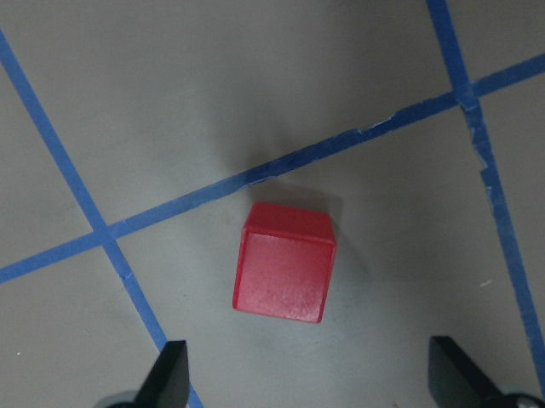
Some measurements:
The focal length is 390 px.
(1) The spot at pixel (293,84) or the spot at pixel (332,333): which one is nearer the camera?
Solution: spot at pixel (293,84)
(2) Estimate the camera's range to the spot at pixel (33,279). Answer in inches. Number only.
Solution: 10.6
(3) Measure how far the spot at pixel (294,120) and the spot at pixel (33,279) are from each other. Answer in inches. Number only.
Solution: 8.1
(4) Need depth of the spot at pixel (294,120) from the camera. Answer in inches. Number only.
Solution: 9.1
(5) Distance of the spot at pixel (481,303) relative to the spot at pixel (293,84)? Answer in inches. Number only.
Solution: 7.2
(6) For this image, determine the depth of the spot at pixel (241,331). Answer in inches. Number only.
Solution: 10.7
